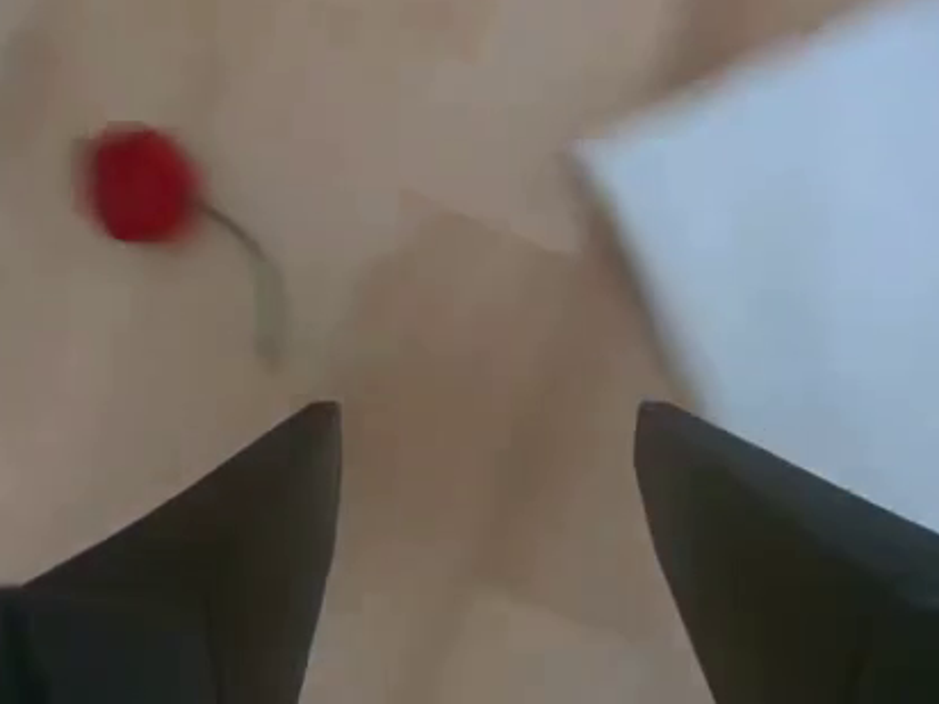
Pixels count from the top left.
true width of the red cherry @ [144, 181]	2.3 centimeters
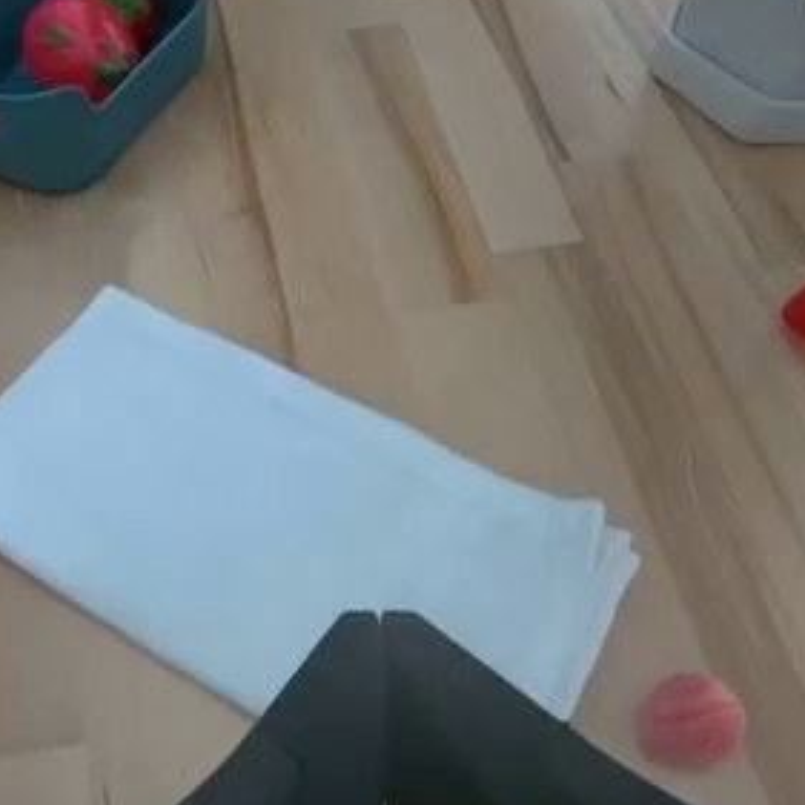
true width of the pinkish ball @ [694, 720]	2.9 centimeters
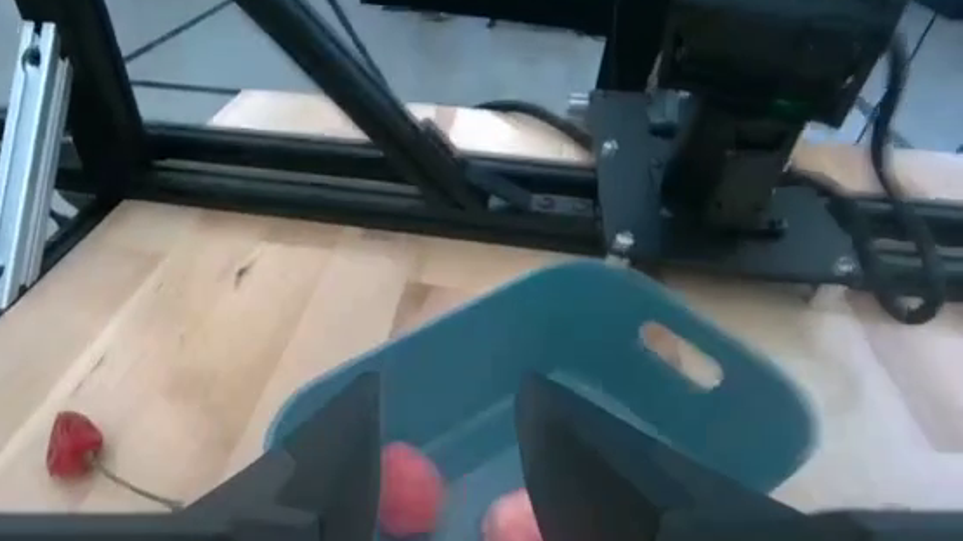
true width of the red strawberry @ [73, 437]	1.9 centimeters
